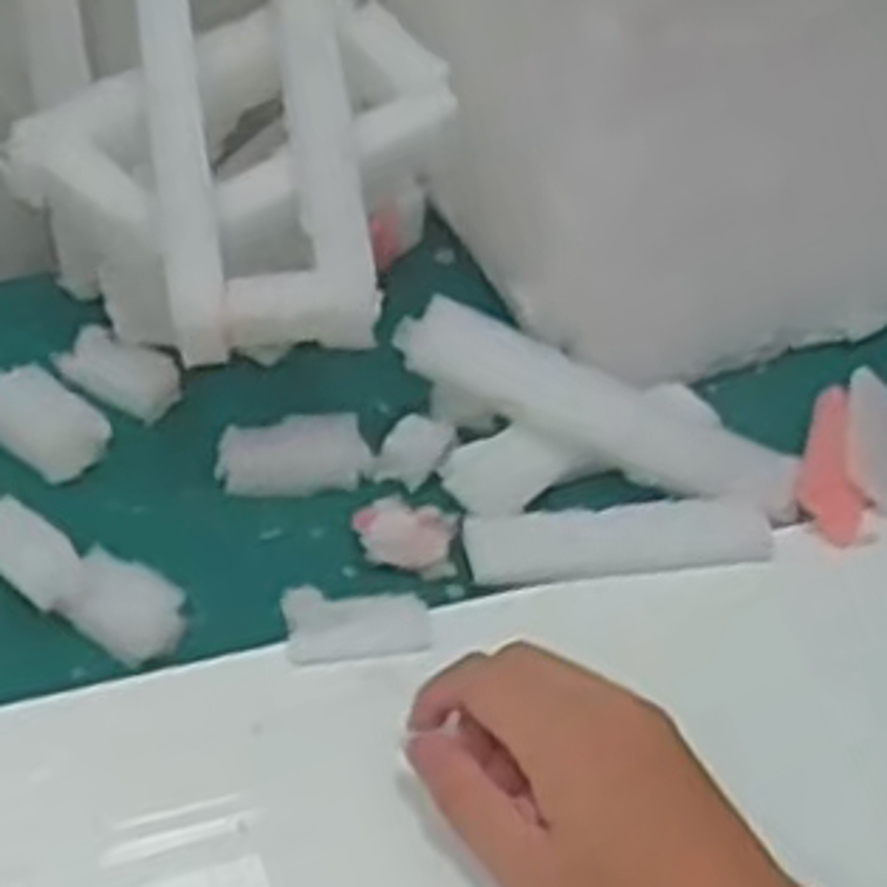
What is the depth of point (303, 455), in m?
0.677
